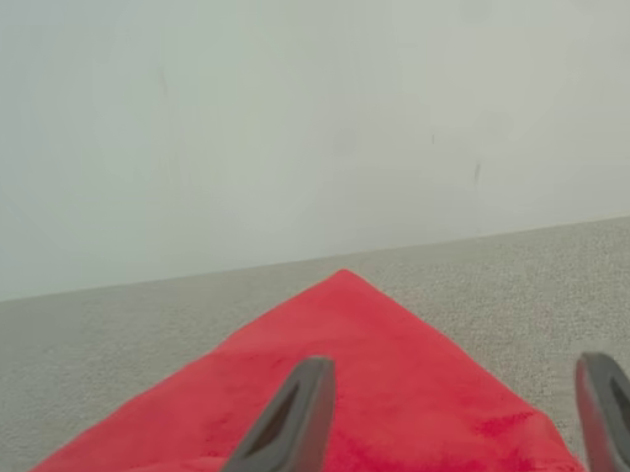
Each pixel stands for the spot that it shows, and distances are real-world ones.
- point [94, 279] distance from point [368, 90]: 16 inches
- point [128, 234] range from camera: 29 inches
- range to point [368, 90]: 23 inches
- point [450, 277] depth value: 14 inches
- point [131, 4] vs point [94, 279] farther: point [94, 279]
